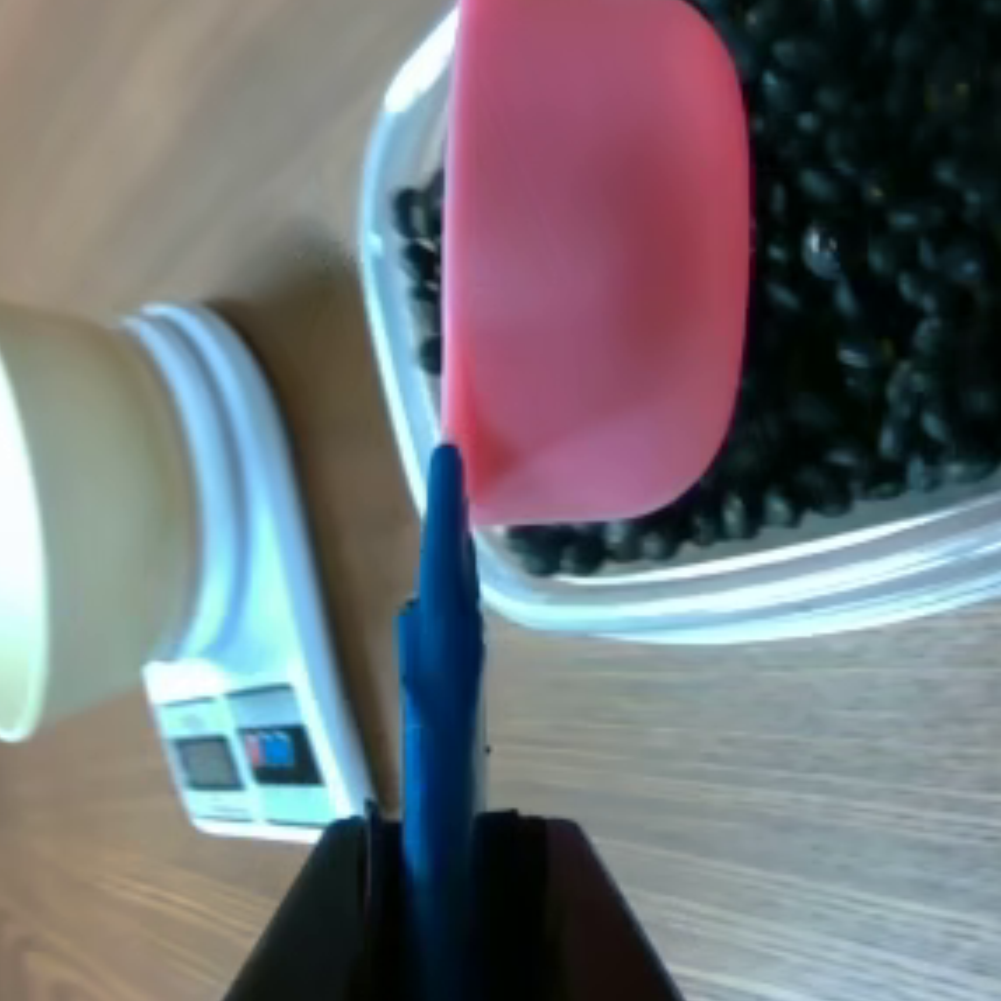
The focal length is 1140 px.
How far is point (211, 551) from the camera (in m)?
0.41
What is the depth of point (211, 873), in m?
0.55
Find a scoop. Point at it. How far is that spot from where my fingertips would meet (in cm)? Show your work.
Where the fingertips would meet: at (462, 876), depth ≈ 9.5 cm
Scoop: at (596, 124), depth ≈ 12.8 cm
Forward = object depth - fingertip depth = 12.8 - 9.5 = 3.3 cm
Right of the fingertips ≈ 1.5 cm
Down from the fingertips ≈ -7.3 cm
Distance = √(forward² + right² + down²) = √(3.3² + 1.5² + (-7.3)²) = 8.2 cm
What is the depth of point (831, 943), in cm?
25.6
